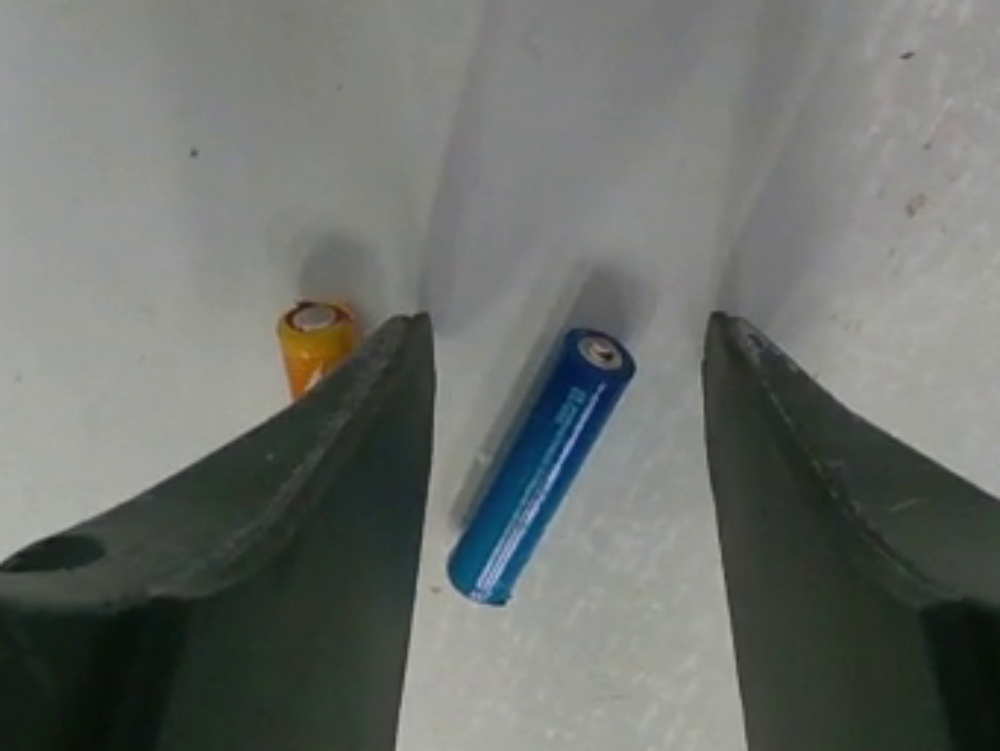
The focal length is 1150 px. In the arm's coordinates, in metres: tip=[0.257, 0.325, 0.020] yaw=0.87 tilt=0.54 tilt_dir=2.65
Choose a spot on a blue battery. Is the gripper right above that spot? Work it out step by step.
Blue battery: pixel (567, 415)
Where the gripper would land: (566, 339)
Gap right in the image ≈ 0.001 m
Gap up in the image ≈ -0.009 m
Image right, in the arm's axes = (cos(yaw), sin(yaw)) = (cos(0.87), sin(0.87)) = (0.645, 0.764)
Image up, in the arm's axes = (-sin(yaw), cos(yaw)) = (-0.764, 0.645)
Move = gap right × image right + gap up × image up = 0.001 × (0.645, 0.764) + (-0.009) × (-0.764, 0.645) = (0.008, -0.005) m
Target = tip + move = (0.257, 0.325) + (0.008, -0.005) = (0.265, 0.320) m
Distance to move = √(0.008² + (-0.005)²) = 0.009 m
Lined up (within 0.02 m)? 0.009 < 0.02, so yes
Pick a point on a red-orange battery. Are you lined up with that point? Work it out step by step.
Red-orange battery: pixel (318, 332)
Where the gripper would land: (566, 339)
Gap right in the image ≈ -0.031 m
Gap up in the image ≈ 0.001 m
Image right, in the arm's axes = (cos(yaw), sin(yaw)) = (cos(0.87), sin(0.87)) = (0.645, 0.764)
Image up, in the arm's axes = (-sin(yaw), cos(yaw)) = (-0.764, 0.645)
Move = gap right × image right + gap up × image up = -0.031 × (0.645, 0.764) + 0.001 × (-0.764, 0.645) = (-0.021, -0.023) m
Target = tip + move = (0.257, 0.325) + (-0.021, -0.023) = (0.236, 0.302) m
Distance to move = √((-0.021)² + (-0.023)²) = 0.031 m
Lined up (within 0.02 m)? 0.031 ≥ 0.02, so no
